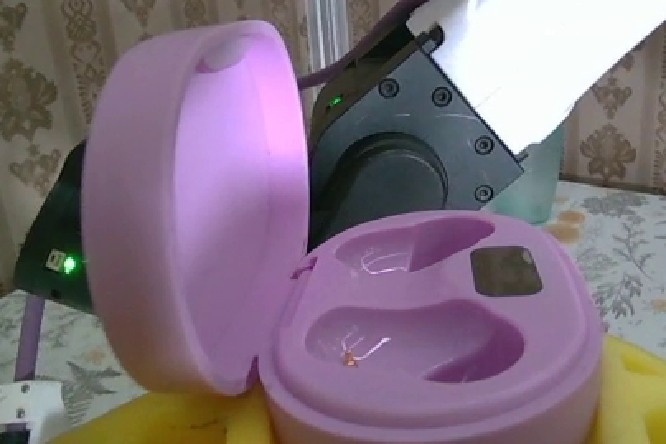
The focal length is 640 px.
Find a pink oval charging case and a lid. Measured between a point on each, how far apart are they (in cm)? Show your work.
Pink oval charging case: pixel (424, 354), depth ≈ 7.6 cm
Lid: pixel (196, 155), depth ≈ 8.0 cm
Offset across the image ≈ 3.7 cm
Depth offset = 8.0 − 7.6 = 0.4 cm
Distance = √(offset across the image² + depth offset²) = √(3.7² + 0.4²) = 3.7 cm
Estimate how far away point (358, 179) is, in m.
0.197
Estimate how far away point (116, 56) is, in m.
0.645
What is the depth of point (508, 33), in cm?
21.2
